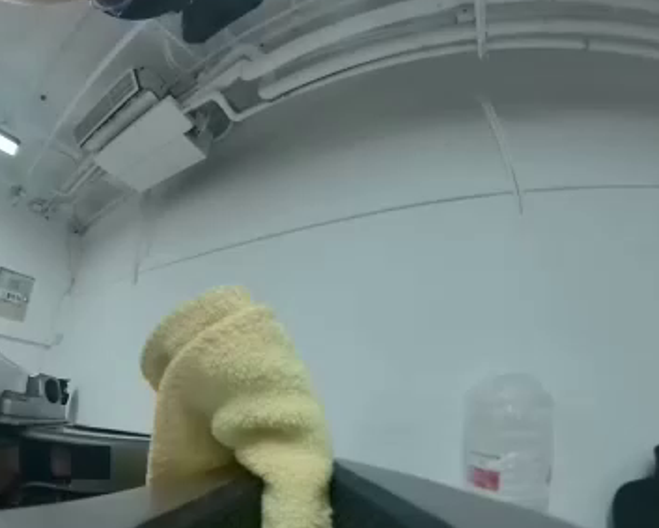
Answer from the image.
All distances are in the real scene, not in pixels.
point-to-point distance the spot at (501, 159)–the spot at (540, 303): 0.7 m
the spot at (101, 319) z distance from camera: 1.9 m
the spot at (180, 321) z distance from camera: 0.1 m
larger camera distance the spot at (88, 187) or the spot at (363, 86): the spot at (88, 187)
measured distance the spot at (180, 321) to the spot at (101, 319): 2.7 m
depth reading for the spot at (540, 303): 0.9 m
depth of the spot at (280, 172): 1.7 m
